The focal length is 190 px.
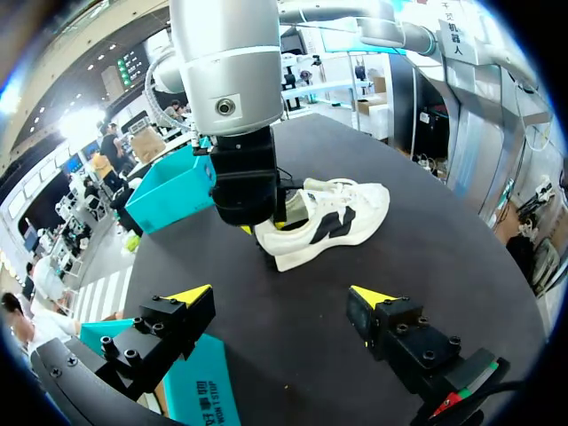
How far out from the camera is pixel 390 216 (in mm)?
369

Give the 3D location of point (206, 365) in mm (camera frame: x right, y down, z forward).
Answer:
(-104, 203, 183)

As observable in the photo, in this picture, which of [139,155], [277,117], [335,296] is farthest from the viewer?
[139,155]

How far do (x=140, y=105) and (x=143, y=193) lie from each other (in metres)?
6.445

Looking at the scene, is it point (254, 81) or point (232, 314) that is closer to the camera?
point (254, 81)

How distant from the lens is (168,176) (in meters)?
0.792

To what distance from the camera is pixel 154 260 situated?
0.450 metres

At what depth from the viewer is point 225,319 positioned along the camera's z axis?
11.54 inches

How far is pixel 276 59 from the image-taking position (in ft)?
0.395

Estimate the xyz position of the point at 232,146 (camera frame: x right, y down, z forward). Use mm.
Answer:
(-50, -72, 179)

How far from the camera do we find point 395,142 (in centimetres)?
180.1

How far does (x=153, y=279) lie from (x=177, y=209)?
23.5 cm

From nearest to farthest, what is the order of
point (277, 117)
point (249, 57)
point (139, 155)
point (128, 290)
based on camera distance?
point (249, 57) < point (277, 117) < point (128, 290) < point (139, 155)

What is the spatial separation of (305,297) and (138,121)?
6141 millimetres

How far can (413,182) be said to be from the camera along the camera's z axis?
0.423 metres

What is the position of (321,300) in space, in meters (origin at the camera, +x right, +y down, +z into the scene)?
(0.066, 0.137, 0.285)

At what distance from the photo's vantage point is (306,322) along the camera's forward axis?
0.864 ft

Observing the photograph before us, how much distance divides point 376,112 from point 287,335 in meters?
2.206

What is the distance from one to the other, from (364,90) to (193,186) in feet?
9.892

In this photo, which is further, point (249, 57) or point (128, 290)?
point (128, 290)

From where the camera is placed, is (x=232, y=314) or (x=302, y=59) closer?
(x=232, y=314)

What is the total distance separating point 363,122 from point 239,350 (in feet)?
7.995

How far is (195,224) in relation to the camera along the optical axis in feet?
1.701
